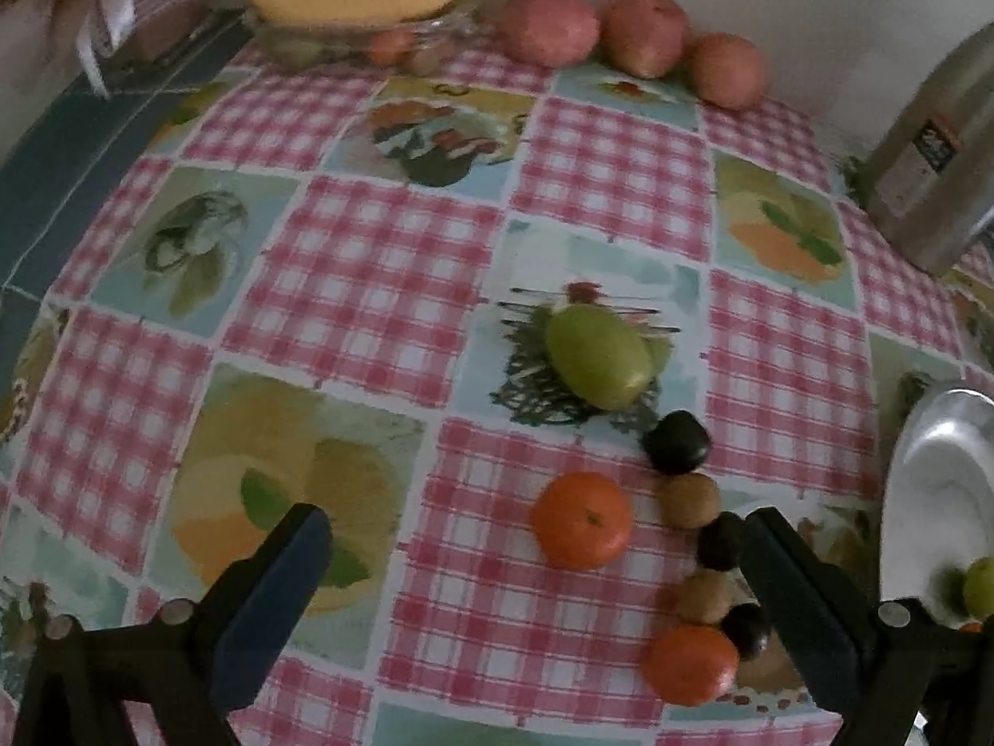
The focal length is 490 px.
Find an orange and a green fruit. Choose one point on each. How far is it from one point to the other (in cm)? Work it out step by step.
Orange: at (582, 517), depth ≈ 17.3 cm
Green fruit: at (599, 354), depth ≈ 20.1 cm
Offset in the image plane ≈ 6.1 cm
Depth offset = 20.1 - 17.3 = 2.8 cm
Straight-line distance = sqrt(offset in the image plane^2 + depth offset^2) = sqrt(6.1^2 + 2.8^2) = 6.7 cm
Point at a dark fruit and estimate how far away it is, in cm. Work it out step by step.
Location: (679, 444)
Opposite edges: (652, 466), (701, 425)
Apparent span = sqrt((701 - 652)^2 + (466 - 425)^2) = 64 px
Real span ≈ 2.8 cm
Depth = focal length * real span / apparent span = 490 * 2.8 / 64 = 21.4 cm
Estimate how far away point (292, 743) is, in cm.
14.0
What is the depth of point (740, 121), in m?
0.349
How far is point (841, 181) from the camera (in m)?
0.342
